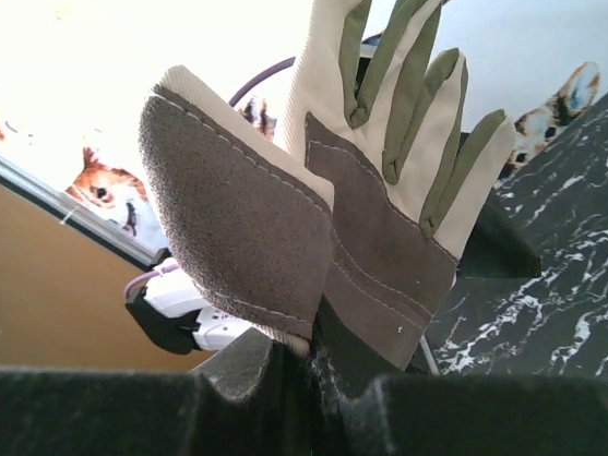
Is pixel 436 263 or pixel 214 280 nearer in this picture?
pixel 214 280

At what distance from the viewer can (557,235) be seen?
0.567 meters

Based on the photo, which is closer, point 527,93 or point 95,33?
point 95,33

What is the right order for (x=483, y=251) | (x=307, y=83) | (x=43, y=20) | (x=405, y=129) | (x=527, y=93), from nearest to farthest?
1. (x=307, y=83)
2. (x=405, y=129)
3. (x=483, y=251)
4. (x=43, y=20)
5. (x=527, y=93)

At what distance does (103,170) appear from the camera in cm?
74.1

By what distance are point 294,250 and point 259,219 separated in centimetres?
1.2

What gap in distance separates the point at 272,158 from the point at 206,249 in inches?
0.95

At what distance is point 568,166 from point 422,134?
562mm

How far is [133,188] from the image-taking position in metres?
0.759

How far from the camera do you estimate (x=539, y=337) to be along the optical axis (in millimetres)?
497

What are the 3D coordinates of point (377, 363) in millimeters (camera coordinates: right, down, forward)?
(14, 26, 82)

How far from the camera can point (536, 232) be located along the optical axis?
1.965ft

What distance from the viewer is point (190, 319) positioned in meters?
0.558

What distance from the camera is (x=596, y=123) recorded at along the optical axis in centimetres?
63.7

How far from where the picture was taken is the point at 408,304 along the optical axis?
7.16 inches

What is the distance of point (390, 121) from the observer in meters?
0.173

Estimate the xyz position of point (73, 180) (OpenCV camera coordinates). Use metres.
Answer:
(-0.401, -0.082, 0.747)

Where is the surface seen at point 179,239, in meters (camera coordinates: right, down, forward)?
(-0.025, 0.002, 0.087)

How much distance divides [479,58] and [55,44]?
0.658m

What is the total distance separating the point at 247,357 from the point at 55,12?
0.730 metres

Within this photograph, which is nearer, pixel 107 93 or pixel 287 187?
pixel 287 187

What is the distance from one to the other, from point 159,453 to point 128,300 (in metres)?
0.539

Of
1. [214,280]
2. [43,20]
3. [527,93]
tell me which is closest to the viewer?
[214,280]
